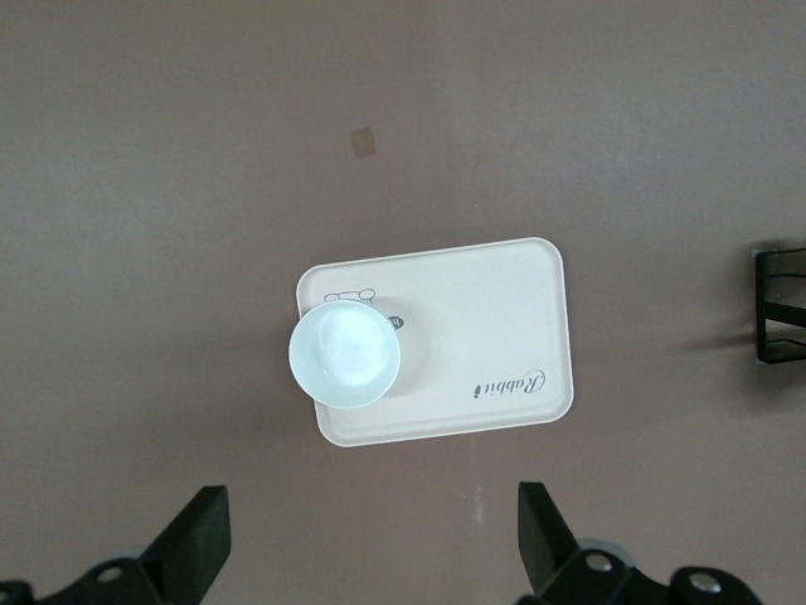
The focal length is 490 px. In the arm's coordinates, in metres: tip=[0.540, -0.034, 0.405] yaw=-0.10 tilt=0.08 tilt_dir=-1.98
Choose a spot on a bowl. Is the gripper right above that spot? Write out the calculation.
Bowl: at (344, 357)
Spot straight below the gripper: (407, 302)
Gap right in the picture ~ -0.073 m
Gap up in the picture ~ -0.060 m
Picture right, in the arm's axes = (cos(yaw), sin(yaw)) = (cos(-0.10), sin(-0.10)) = (0.995, -0.100)
Picture up, in the arm's axes = (-sin(yaw), cos(yaw)) = (0.100, 0.995)
Move = gap right * picture right + gap up * picture up = -0.073 * (0.995, -0.100) + (-0.060) * (0.100, 0.995) = (-0.079, -0.052) m
Target = tip + move = (0.540, -0.034) + (-0.079, -0.052) = (0.461, -0.086) m
Distance to move = sqrt((-0.079)**2 + (-0.052)**2) = 0.095 m
Lined up (within 0.02 m)? 0.095 >= 0.02, so no
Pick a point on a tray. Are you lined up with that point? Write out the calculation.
Tray: at (505, 339)
Spot straight below the gripper: (407, 302)
Gap right in the picture ~ 0.114 m
Gap up in the picture ~ -0.045 m
Picture right, in the arm's axes = (cos(yaw), sin(yaw)) = (cos(-0.10), sin(-0.10)) = (0.995, -0.100)
Picture up, in the arm's axes = (-sin(yaw), cos(yaw)) = (0.100, 0.995)
Move = gap right * picture right + gap up * picture up = 0.114 * (0.995, -0.100) + (-0.045) * (0.100, 0.995) = (0.109, -0.056) m
Target = tip + move = (0.540, -0.034) + (0.109, -0.056) = (0.649, -0.090) m
Distance to move = sqrt(0.109**2 + (-0.056)**2) = 0.123 m
Lined up (within 0.02 m)? 0.123 >= 0.02, so no
